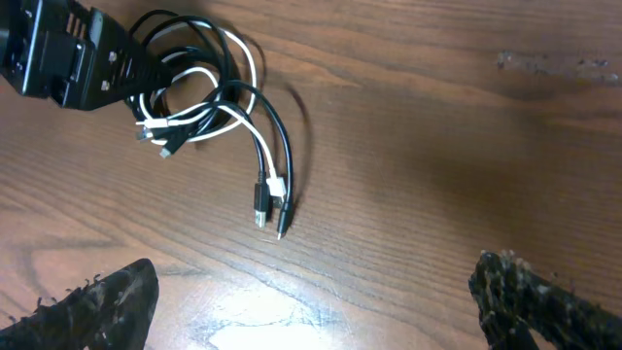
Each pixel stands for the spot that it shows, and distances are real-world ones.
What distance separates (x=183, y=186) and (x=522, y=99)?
277 mm

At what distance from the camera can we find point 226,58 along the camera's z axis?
0.269 m

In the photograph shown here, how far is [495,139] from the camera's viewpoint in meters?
0.232

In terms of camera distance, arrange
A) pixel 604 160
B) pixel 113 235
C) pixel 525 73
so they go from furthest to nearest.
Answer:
pixel 113 235
pixel 525 73
pixel 604 160

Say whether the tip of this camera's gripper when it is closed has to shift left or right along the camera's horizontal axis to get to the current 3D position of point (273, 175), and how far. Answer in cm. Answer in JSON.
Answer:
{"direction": "left", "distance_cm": 2.7}

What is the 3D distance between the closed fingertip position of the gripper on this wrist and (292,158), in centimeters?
14.7

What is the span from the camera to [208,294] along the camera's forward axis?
0.813ft

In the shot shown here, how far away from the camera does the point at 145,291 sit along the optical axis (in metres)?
0.089

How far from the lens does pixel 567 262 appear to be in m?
0.208

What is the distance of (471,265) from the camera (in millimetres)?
218

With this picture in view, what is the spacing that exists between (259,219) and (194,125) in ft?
0.303

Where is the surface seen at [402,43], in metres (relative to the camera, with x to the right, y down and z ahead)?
(0.078, -0.108, 0.259)

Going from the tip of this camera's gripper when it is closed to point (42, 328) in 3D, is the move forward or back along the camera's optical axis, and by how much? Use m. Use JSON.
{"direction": "back", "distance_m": 0.037}

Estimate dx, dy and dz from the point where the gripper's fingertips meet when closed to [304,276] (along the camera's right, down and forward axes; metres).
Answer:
(-0.002, 0.043, 0.143)

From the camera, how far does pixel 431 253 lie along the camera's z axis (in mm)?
224

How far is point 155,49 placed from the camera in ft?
0.992

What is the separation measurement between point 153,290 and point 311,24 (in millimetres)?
253

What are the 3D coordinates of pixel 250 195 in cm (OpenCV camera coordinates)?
(-4.7, 1.8, 25.7)

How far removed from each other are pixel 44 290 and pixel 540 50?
1.499 ft

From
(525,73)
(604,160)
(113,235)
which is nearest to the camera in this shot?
(604,160)

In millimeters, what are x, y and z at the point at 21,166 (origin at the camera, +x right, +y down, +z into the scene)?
(-280, -7, 305)

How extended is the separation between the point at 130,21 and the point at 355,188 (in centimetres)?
27.9

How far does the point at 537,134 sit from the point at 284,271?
8.36 inches

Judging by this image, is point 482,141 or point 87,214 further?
point 87,214

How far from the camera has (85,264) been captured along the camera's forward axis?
0.273 m

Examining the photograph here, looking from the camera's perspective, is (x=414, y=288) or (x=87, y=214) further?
(x=87, y=214)
